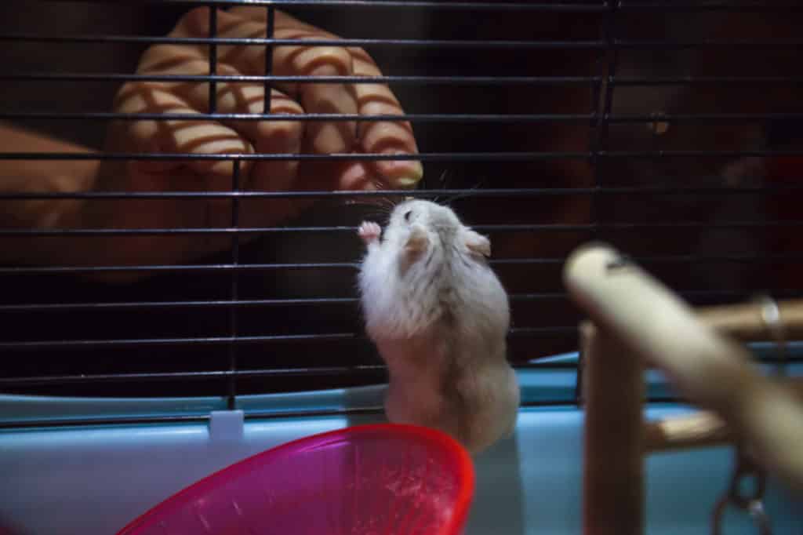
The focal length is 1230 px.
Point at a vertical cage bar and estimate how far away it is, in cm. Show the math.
Pixel: (234, 280)
Edges: (232, 408), (237, 160)
Size in the image = √((237 - 232)² + (408 - 160)²) = 248 px
Real size ≈ 8.7 cm
Depth = focal length · real size / size in the image = 1230 · 8.7 / 248 = 43.1 cm
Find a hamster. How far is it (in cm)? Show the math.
Pixel: (440, 325)
Edges: (401, 202), (478, 450)
Size in the image = √((478 - 401)² + (450 - 202)²) = 260 px
Real size ≈ 8.6 cm
Depth = focal length · real size / size in the image = 1230 · 8.6 / 260 = 40.7 cm
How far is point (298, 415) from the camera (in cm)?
44.6
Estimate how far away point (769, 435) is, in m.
0.227
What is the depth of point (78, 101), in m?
0.523
